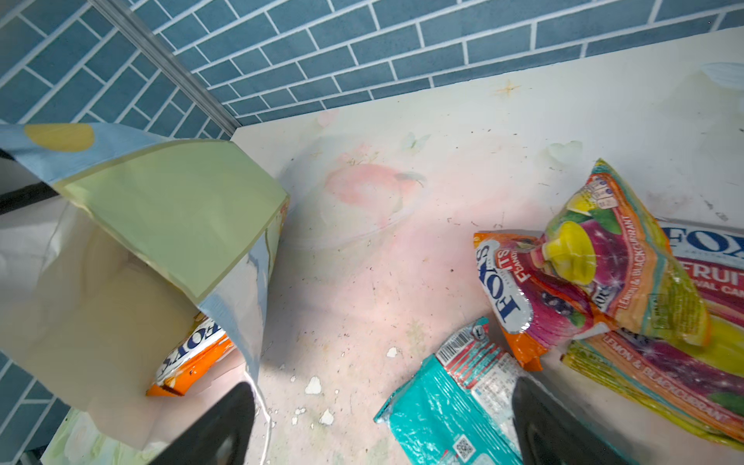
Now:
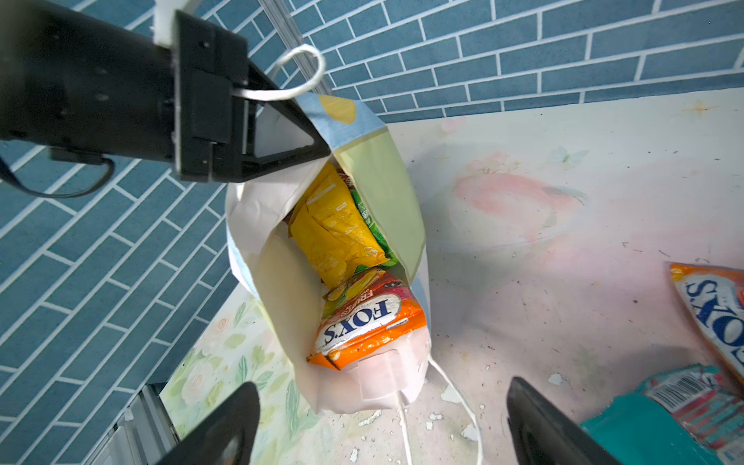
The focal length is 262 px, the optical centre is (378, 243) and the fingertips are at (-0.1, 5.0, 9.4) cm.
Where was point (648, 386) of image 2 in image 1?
[441, 345]
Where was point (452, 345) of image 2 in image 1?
[316, 339]
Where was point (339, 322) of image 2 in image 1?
[177, 348]
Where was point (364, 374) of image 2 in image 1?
[213, 392]
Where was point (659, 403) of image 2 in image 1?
[438, 360]
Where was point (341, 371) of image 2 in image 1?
[185, 395]
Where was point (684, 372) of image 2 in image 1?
[463, 328]
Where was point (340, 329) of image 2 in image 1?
[175, 355]
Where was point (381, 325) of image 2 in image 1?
[212, 343]
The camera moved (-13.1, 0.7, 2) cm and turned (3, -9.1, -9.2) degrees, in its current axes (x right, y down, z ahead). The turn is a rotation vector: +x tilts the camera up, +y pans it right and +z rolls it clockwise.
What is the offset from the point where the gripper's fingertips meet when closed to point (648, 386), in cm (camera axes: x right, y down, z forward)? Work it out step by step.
Same point in image 1: (441, 345)
Lens distortion: small
With the camera's turn undone = (441, 345) rotated by (-3, 9.1, 9.2) degrees = (469, 380)
Shift in x = 469 − 648 = -179 px
Pixels from centre = 469 − 378 = 91 px
Depth = (focal length × move right − pixels from centre × move ahead) ÷ shift = (262 × (-13.1) − 91 × 2) ÷ (-179) = (-3432.2 − 182) ÷ (-179) = -3614.2 ÷ (-179) = 20.2 cm
Right of the camera ≈ 20.9 cm
Down from the camera ≈ 10.3 cm
Offset = (right, down, depth) − fingertips = (20.9, 10.3, 20.2) − (-0.1, 5.0, 9.4) = (21.0, 5.3, 10.8) cm
Would the fingertips close on that exact spot? no
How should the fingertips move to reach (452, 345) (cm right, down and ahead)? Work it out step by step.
Same point in image 1: (316, 339)
Lens distortion: small
With the camera's turn undone = (316, 339) rotated by (-3, 9.1, 9.2) degrees = (342, 344)
Shift in x = 342 − 452 = -110 px
Pixels from centre = 342 − 378 = -36 px
Depth = (focal length × move right − pixels from centre × move ahead) ÷ shift = (262 × (-13.1) − (-36) × 2) ÷ (-110) = (-3432.2 − (-72)) ÷ (-110) = -3360.2 ÷ (-110) = 30.5 cm
Right of the camera ≈ 8.6 cm
Down from the camera ≈ 11.1 cm
Offset = (right, down, depth) − fingertips = (8.6, 11.1, 30.5) − (-0.1, 5.0, 9.4) = (8.7, 6.1, 21.1) cm
Would the fingertips close on that exact spot? no
